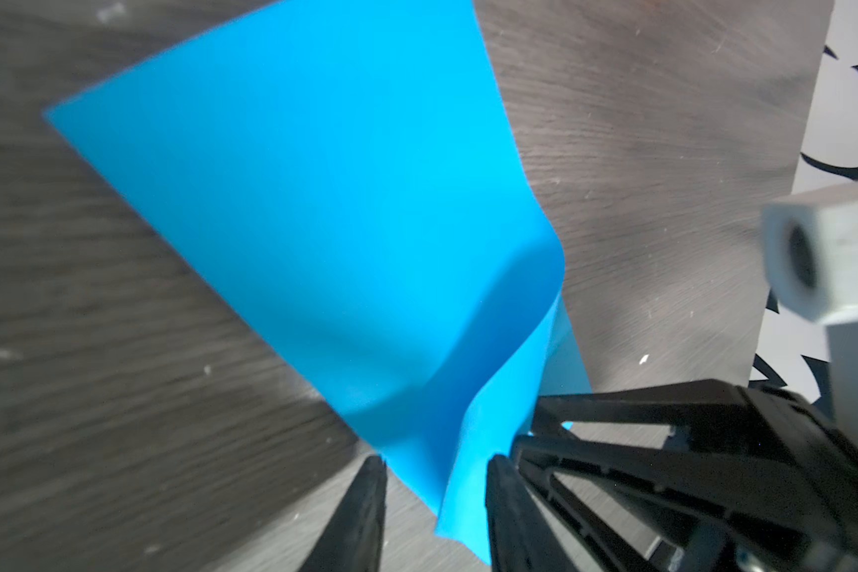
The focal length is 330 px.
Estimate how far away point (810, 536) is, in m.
0.079
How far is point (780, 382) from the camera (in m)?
0.499
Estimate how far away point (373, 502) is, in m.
0.079
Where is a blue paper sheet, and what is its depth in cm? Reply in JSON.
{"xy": [307, 144], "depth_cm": 7.7}
